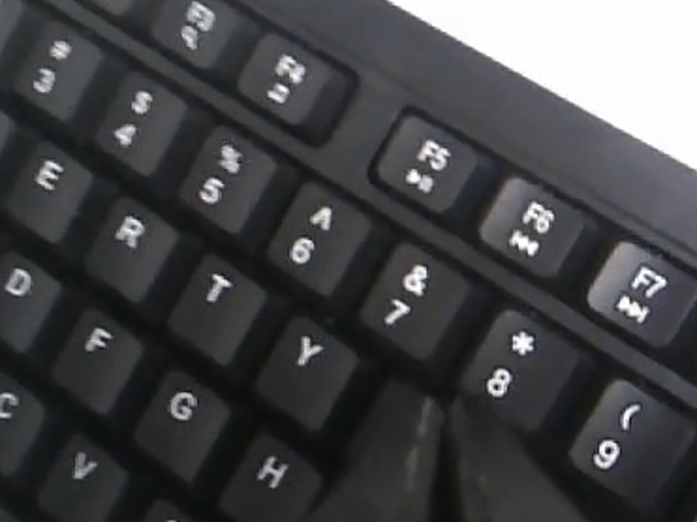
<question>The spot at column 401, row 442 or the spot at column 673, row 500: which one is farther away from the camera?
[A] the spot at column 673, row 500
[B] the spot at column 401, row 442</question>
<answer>A</answer>
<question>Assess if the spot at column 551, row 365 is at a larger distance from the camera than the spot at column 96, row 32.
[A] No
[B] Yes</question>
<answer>A</answer>
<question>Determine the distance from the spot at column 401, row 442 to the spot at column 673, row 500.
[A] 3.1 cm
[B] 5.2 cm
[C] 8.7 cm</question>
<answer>B</answer>
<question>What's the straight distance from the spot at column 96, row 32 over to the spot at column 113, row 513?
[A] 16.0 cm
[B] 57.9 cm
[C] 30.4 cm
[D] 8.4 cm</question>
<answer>D</answer>
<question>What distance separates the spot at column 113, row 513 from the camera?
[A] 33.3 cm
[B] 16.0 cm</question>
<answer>B</answer>
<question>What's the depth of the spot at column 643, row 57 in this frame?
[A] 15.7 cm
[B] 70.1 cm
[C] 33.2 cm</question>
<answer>A</answer>
